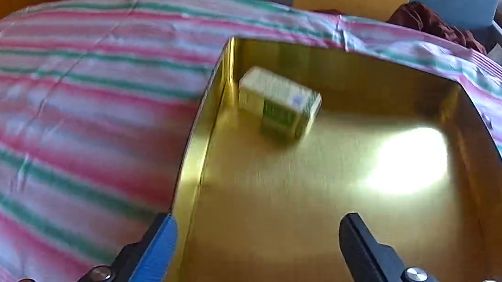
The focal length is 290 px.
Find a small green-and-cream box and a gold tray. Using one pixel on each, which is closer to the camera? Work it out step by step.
Small green-and-cream box: pixel (280, 107), depth ≈ 24.8 cm
Gold tray: pixel (487, 142), depth ≈ 21.9 cm
Compare the depths: 21.9 < 24.8
Answer: gold tray
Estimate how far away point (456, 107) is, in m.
0.28
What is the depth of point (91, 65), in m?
0.32
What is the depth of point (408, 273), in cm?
6.9
